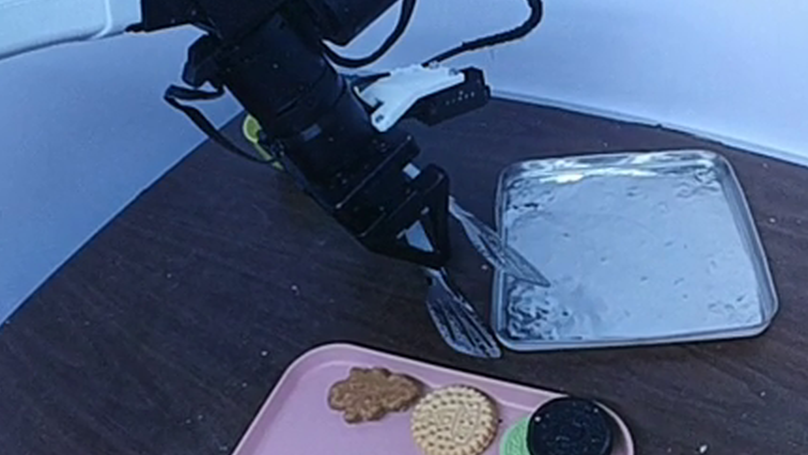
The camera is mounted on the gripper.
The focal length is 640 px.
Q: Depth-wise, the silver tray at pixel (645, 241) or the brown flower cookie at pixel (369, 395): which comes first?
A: the brown flower cookie
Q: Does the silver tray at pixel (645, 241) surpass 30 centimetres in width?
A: no
